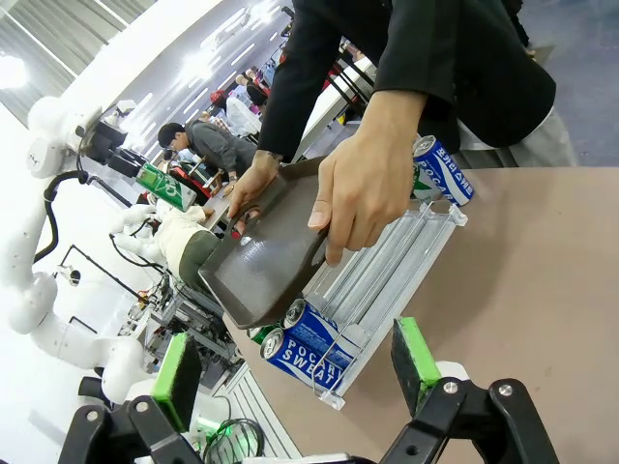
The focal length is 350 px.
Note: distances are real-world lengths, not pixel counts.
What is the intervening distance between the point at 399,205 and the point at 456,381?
277 mm

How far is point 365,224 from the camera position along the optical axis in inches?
14.34

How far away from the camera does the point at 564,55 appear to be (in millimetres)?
1920

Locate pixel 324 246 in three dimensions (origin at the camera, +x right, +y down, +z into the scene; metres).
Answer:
(0.017, 0.006, 0.402)

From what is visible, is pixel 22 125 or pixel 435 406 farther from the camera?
pixel 22 125

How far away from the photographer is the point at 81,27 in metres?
3.241

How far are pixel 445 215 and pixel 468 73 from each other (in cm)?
29.1

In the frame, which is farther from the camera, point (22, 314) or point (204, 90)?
point (204, 90)

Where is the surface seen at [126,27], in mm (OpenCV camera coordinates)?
(-2383, -2766, 3518)

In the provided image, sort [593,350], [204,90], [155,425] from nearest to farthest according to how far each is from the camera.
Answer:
[155,425]
[593,350]
[204,90]

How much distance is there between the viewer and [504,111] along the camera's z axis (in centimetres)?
62.5

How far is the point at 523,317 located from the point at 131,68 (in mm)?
4748

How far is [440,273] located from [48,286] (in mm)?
940

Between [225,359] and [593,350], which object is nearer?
[593,350]

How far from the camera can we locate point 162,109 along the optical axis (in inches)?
161.26

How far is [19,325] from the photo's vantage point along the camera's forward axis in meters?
0.675

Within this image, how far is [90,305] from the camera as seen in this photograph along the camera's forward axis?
8.398 feet

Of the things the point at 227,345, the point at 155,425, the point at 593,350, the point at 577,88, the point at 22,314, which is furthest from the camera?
the point at 227,345

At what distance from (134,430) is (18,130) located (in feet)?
14.909

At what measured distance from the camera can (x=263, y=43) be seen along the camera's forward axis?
4394 mm

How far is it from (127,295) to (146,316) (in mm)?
347

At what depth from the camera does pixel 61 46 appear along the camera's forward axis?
3.175 m

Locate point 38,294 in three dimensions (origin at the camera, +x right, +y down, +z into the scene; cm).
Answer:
(-70.5, 14.0, 71.1)
